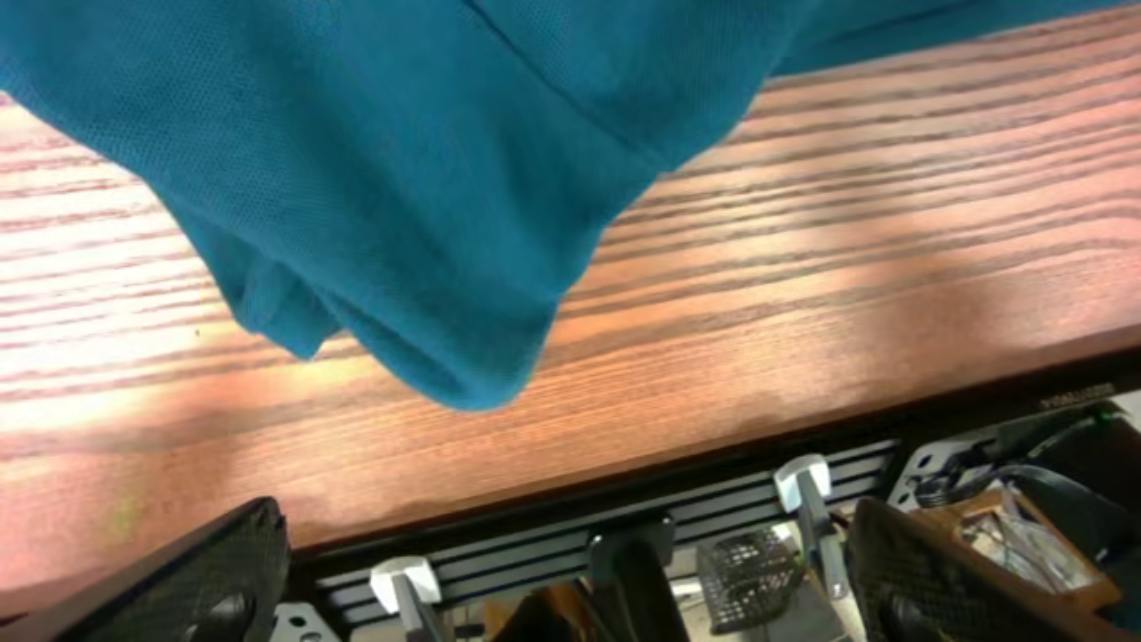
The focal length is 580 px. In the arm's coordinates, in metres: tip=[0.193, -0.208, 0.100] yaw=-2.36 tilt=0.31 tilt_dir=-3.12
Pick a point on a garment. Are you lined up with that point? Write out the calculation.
Garment: at (394, 150)
Where the gripper would land: (493, 234)
Gap right in the image ≈ -0.024 m
Gap up in the image ≈ 0.027 m
Image right, in the arm's axes = (cos(yaw), sin(yaw)) = (cos(-2.36), sin(-2.36)) = (-0.710, -0.704)
Image up, in the arm's axes = (-sin(yaw), cos(yaw)) = (0.704, -0.710)
Move = gap right * image right + gap up * image up = -0.024 * (-0.710, -0.704) + 0.027 * (0.704, -0.710) = (0.036, -0.002) m
Target = tip + move = (0.193, -0.208) + (0.036, -0.002) = (0.229, -0.210) m
Distance to move = sqrt(0.036^2 + (-0.002)^2) = 0.036 m
Lined up (within 0.02 m)? 0.036 >= 0.02, so no
